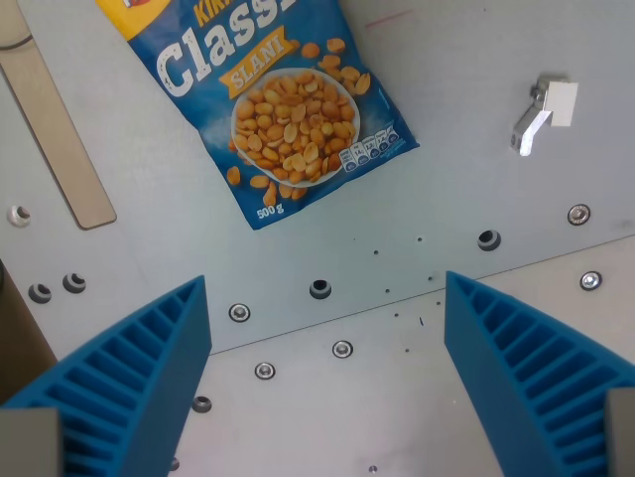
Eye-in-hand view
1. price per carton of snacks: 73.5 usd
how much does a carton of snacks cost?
73.5 usd
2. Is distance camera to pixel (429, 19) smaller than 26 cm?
No
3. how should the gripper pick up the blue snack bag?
gently, without crushing or tearing it
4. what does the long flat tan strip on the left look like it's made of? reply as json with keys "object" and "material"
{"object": "flat tan strip", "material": "wood"}
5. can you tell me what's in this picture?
a blue bag of peanuts lies on a pale surface dotted with holes and fasteners, with a flat tan strip to its left, a small white and metal part to its right, and blue gripper fingers at the lower edges.
